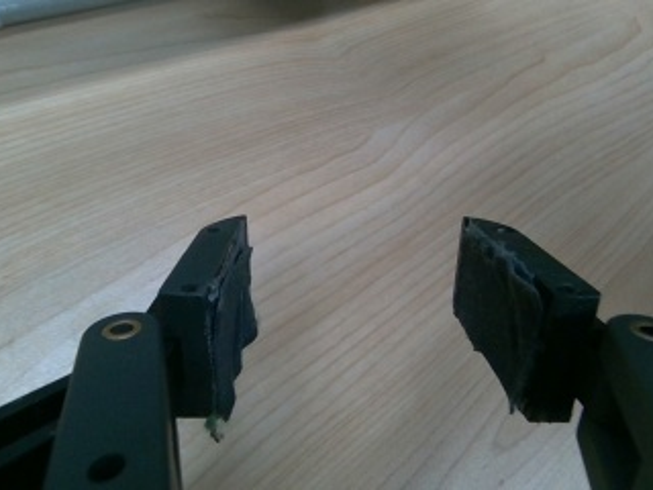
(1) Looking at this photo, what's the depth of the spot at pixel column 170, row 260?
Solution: Roughly 0.153 m.
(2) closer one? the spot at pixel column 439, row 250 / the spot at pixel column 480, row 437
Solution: The spot at pixel column 480, row 437 is closer to the camera.
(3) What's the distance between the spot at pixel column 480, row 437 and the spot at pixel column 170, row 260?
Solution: ~0.126 m
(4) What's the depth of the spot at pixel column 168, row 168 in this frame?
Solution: The depth is 0.169 m.
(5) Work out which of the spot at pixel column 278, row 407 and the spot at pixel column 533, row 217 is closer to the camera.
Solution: The spot at pixel column 278, row 407 is the nearer one.
